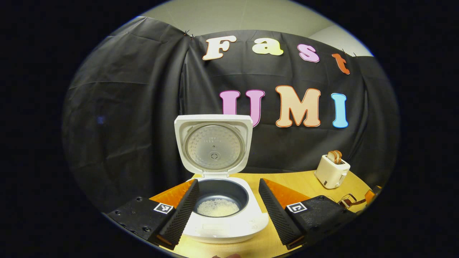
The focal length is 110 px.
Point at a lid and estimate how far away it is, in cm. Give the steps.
Pixel: (212, 135)
Edge pixels: (177, 143), (250, 145)
Span in the image = sqrt((250 - 177)**2 + (145 - 143)**2) = 73 px
Real span ~ 22.4 cm
Depth = focal length * real span / span in the image = 110 * 22.4 / 73 = 33.8 cm
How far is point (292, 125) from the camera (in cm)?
63.7
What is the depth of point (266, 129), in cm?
68.9
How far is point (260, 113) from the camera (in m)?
0.68
